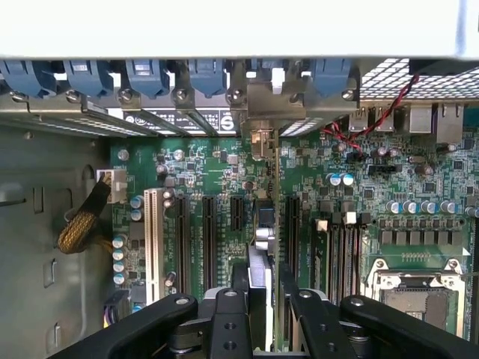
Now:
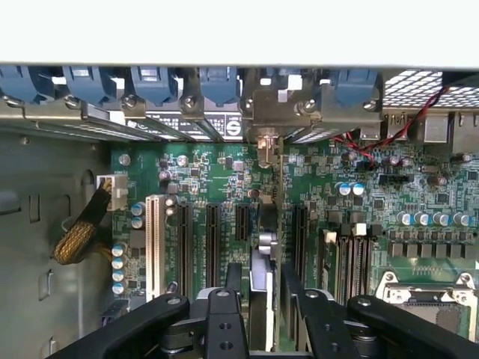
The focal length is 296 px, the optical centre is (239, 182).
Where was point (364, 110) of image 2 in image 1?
[343, 99]
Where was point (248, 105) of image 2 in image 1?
[235, 97]
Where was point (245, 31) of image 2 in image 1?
[224, 27]
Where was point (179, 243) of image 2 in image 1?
[177, 234]
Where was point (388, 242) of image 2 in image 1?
[378, 231]
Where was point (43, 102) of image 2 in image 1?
[46, 97]
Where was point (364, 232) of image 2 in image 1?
[354, 221]
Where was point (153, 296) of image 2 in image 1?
[153, 286]
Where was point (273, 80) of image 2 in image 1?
[259, 73]
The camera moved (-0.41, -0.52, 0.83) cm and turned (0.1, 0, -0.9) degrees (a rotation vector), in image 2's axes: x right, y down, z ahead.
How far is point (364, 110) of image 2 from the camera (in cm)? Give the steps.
Same point in image 1: (343, 99)
Lens distortion: small
With the camera's turn undone = (343, 99) rotated by (-0.1, 0, 0.9) degrees = (344, 101)
Disparity in x = 344 − 364 = -20 px
Pixels from centre = 344 − 239 = 105 px
Depth = (focal length × move right − pixels from centre × move ahead) / disparity = (296 × (-0.41) − 105 × 0.83) / (-20) = (-121.36 − 87.15) / (-20) = -208.51 / (-20) = 10.4 cm
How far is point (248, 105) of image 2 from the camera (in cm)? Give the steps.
Same point in image 1: (235, 97)
Lens distortion: small
With the camera's turn undone = (235, 97) rotated by (-0.1, 0, 0.9) degrees = (236, 98)
Disparity in x = 236 − 248 = -12 px
Pixels from centre = 236 − 239 = -3 px
Depth = (focal length × move right − pixels from centre × move ahead) / disparity = (296 × (-0.41) − (-3) × 0.83) / (-12) = (-121.36 − (-2.49)) / (-12) = -118.87 / (-12) = 9.9 cm
